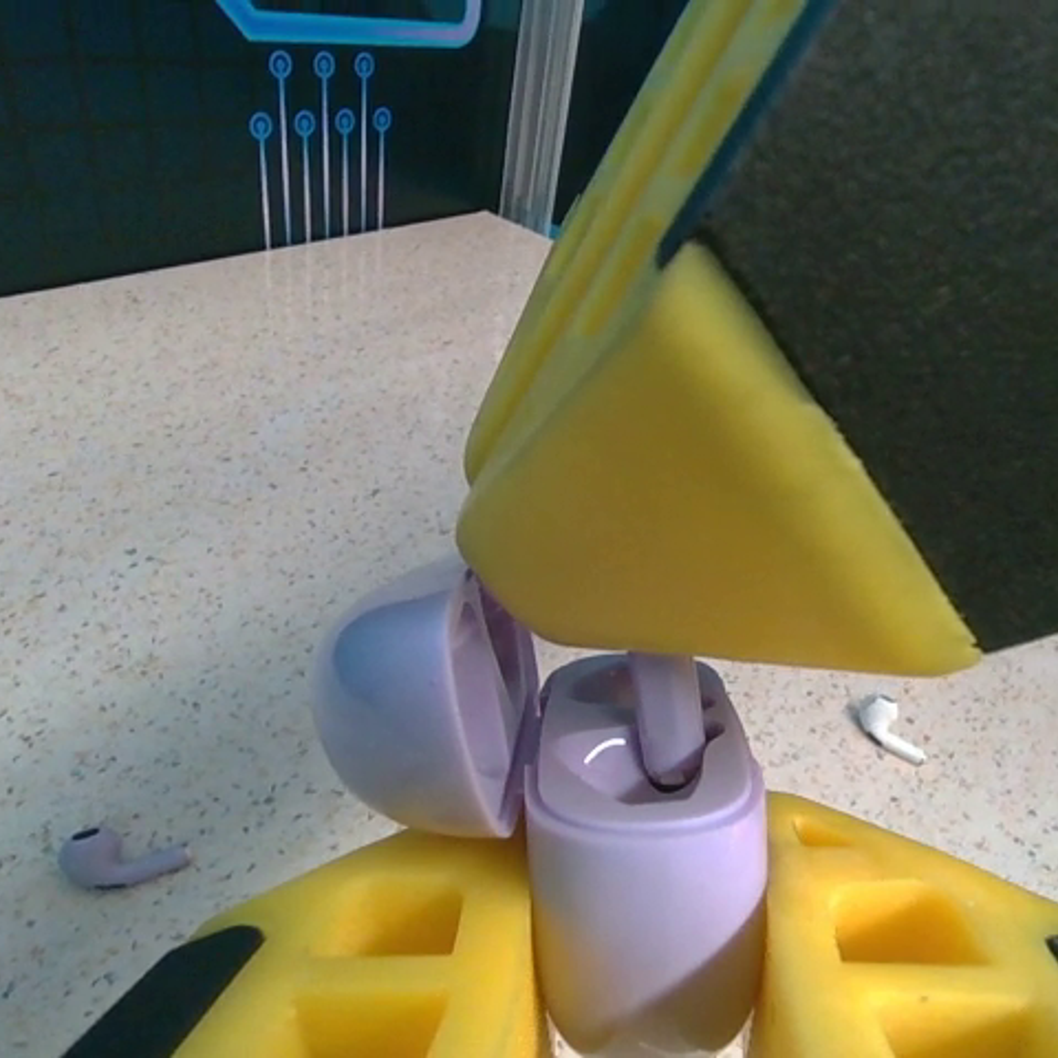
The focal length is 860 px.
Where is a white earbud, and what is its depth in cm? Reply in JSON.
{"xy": [880, 724], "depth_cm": 34.8}
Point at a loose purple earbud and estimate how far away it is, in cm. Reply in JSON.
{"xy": [122, 856], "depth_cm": 25.0}
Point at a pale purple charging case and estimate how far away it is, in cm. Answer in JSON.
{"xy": [644, 871], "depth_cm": 6.4}
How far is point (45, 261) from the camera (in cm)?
51.6
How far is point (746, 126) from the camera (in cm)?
4.4
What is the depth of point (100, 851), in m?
0.239
